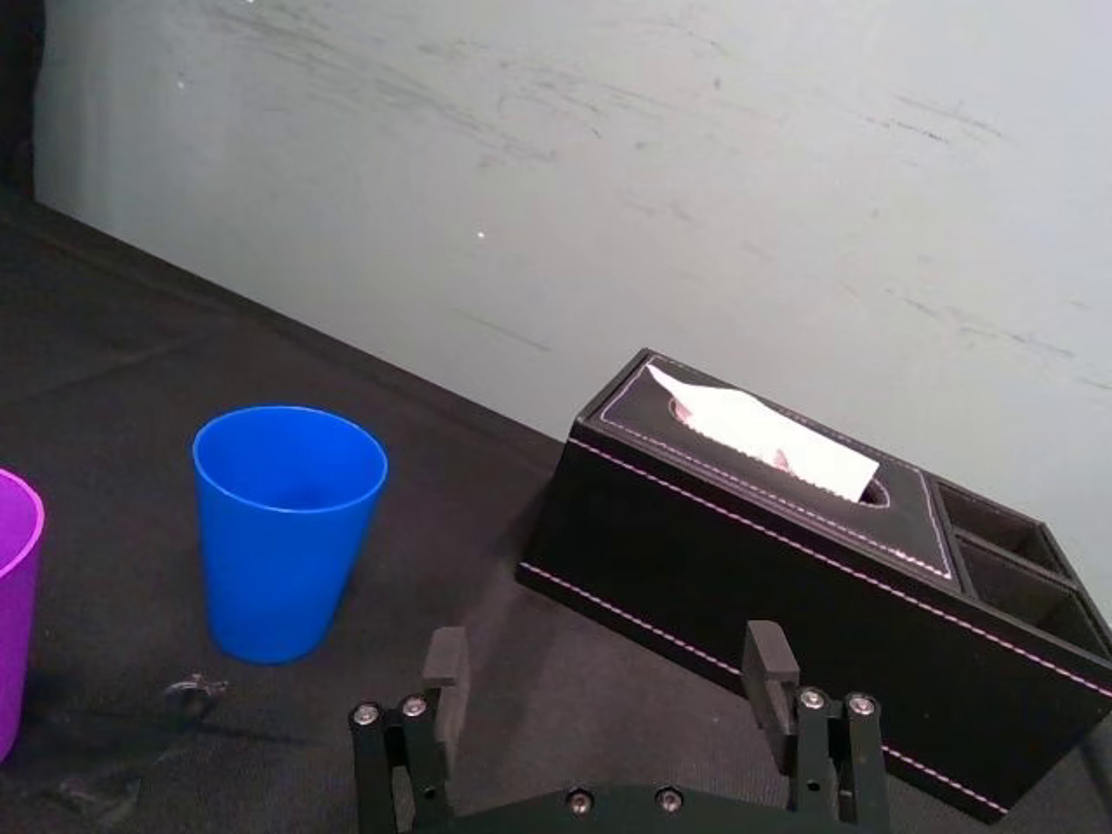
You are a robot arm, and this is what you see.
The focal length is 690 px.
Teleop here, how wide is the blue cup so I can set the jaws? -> Just about 2.1 inches.
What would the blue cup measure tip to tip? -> 3.7 inches or so.
